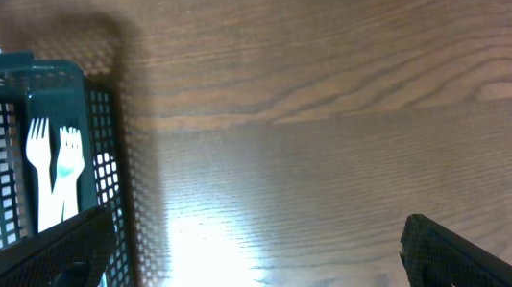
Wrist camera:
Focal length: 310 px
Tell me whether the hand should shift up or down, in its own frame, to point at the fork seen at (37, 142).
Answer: In gripper coordinates, the vertical direction toward the fork seen at (37, 142) is down.
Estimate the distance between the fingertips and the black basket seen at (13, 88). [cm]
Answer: The separation between the fingertips and the black basket measures 34.2 cm.
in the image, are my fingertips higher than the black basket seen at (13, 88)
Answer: No.
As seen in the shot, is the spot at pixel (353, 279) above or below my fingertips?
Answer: In the shot, the spot at pixel (353, 279) is below the fingertips.
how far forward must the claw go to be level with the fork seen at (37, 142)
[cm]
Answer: The fork seen at (37, 142) lies ahead of the gripper tips, along the gripper axis, by 22.8 cm.
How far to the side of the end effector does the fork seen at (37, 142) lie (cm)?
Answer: The TCP must translate sideways to align with the fork seen at (37, 142), by 24.3 cm to the left.
